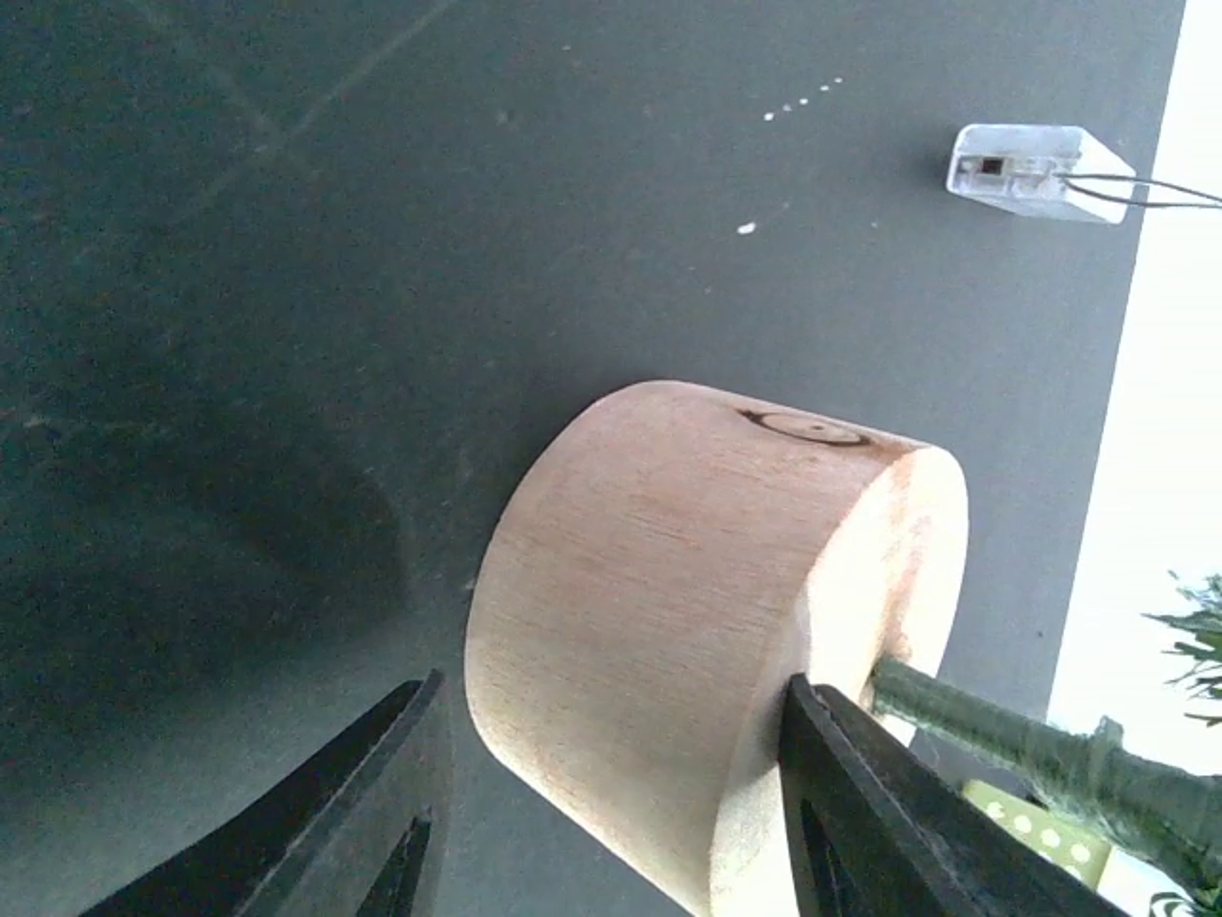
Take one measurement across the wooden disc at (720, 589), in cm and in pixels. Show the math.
Actual size ≈ 7.1 cm
Endpoints: (584, 829), (819, 417)
Apparent size = sqrt((819 - 584)^2 + (829 - 417)^2) = 474 px
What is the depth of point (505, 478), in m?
0.12
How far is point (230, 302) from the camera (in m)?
0.08
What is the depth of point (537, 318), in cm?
11.1
